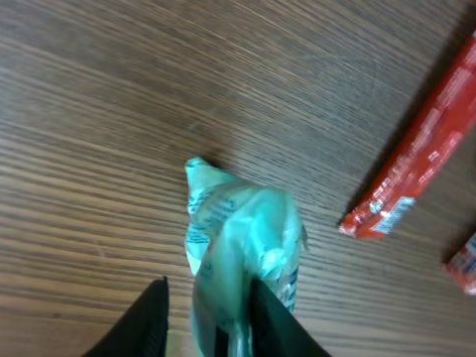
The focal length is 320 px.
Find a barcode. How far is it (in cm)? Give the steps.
Position in the image: (391, 219)
Opposite edges: (378, 231), (411, 197)
Span in pixels = sqrt((411 - 378)^2 + (231 - 197)^2) = 47 px
Real span: about 2.9 cm
Depth = focal length * real span / span in pixels = 320 * 2.9 / 47 = 19.7 cm
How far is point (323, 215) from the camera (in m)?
0.201
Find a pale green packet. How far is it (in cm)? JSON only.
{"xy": [245, 236], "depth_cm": 8.7}
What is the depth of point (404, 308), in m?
0.275
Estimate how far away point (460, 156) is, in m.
0.188
